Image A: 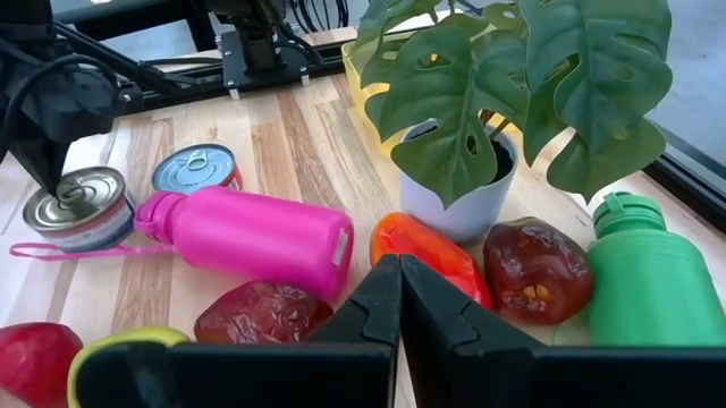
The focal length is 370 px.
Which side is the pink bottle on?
Left.
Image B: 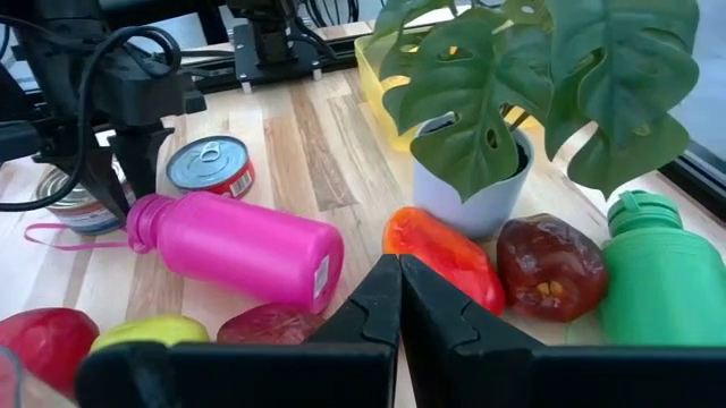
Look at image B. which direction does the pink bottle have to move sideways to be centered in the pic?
Right.
